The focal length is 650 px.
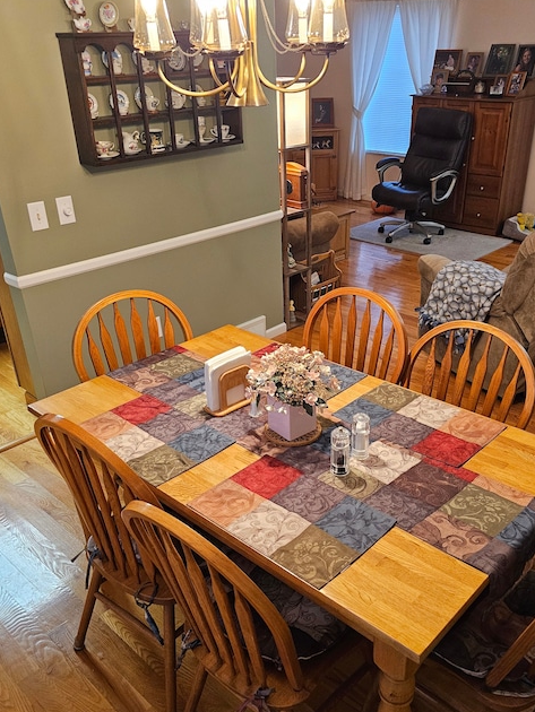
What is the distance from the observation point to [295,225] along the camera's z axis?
4.40 metres

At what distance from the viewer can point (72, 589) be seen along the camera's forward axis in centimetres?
236

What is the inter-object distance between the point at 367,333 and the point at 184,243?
1.46 metres

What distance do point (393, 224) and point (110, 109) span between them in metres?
4.14

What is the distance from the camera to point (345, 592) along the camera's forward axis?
4.39 feet

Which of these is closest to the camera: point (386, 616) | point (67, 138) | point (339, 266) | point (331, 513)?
point (386, 616)

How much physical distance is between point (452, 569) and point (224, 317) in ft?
9.04

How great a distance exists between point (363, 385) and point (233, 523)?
0.80 m

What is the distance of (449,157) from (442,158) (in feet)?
0.29

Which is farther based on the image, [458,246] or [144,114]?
[458,246]

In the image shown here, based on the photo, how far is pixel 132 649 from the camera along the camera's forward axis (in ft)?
6.91

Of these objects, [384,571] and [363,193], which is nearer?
[384,571]

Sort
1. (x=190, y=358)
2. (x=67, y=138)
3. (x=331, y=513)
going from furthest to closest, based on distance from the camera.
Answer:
(x=67, y=138) > (x=190, y=358) > (x=331, y=513)

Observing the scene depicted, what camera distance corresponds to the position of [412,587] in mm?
1346

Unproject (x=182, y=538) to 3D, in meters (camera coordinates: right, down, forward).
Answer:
(-0.17, 0.36, 1.27)

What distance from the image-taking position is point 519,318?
10.7 ft

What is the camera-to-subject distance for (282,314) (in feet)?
14.2

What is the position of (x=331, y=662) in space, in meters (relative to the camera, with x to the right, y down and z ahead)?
(0.16, 0.74, 1.52)

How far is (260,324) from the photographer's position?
4180mm

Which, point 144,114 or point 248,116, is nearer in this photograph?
point 144,114

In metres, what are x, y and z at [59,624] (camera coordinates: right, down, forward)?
(-0.71, 0.92, 2.20)

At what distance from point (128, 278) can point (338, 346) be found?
135 cm

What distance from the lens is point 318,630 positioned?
1.54 meters
